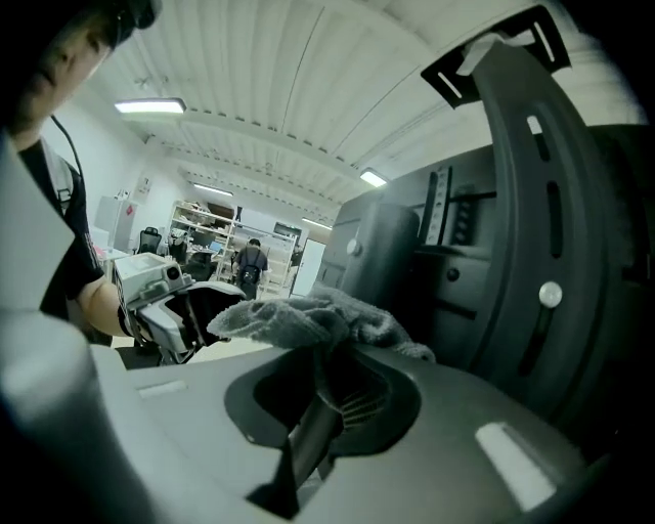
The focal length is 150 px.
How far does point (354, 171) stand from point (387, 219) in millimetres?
2468

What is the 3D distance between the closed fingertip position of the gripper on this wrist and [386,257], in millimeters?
77

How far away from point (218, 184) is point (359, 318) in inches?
223.82

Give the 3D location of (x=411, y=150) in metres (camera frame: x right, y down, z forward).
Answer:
(0.959, -1.265, 1.402)

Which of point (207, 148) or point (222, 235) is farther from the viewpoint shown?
point (222, 235)

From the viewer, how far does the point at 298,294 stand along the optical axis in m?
2.334

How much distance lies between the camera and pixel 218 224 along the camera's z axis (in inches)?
165.65

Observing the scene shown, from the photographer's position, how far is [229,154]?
7.720 feet

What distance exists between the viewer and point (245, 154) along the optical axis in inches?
91.25

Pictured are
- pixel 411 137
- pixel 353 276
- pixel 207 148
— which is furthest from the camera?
pixel 207 148

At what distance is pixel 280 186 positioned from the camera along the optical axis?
3.279m

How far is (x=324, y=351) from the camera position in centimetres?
9.2

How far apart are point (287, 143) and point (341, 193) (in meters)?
1.655

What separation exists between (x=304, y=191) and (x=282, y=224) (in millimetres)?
1732

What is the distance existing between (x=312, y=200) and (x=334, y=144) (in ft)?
6.316

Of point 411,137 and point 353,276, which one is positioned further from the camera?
point 411,137

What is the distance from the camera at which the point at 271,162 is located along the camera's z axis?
249.9cm

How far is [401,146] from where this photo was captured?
1.406 meters

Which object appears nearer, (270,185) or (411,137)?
(411,137)

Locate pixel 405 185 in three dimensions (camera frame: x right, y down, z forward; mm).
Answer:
(172, -168, 298)

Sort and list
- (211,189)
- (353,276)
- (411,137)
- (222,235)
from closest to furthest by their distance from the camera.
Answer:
(353,276), (411,137), (211,189), (222,235)

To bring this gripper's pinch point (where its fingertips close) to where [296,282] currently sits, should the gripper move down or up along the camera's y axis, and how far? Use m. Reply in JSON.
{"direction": "down", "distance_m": 0.270}

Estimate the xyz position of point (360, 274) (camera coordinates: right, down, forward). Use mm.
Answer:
(26, 10, 119)

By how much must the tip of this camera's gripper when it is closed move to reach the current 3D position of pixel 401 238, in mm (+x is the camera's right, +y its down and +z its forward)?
(62, -70, 0)

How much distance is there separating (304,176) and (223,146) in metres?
1.668

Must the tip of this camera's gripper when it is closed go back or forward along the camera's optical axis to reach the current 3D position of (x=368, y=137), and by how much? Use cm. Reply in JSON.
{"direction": "forward", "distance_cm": 133.5}

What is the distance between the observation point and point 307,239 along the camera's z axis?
2314 mm
